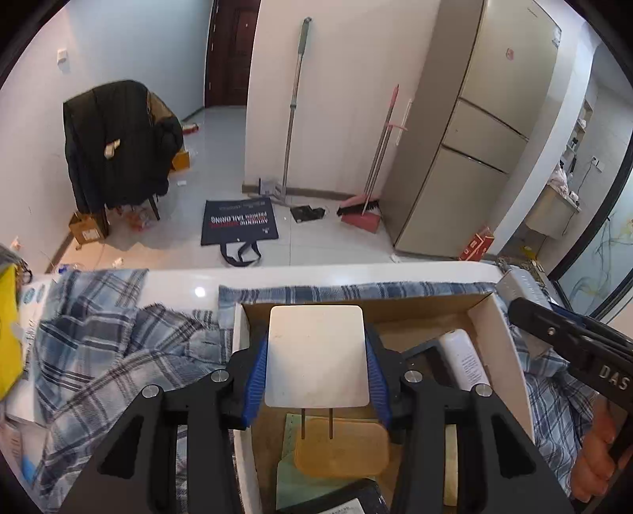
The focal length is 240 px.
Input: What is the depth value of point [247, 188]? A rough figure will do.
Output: 1535 millimeters
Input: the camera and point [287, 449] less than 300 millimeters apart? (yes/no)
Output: Yes
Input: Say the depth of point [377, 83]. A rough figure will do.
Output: 1030 millimeters
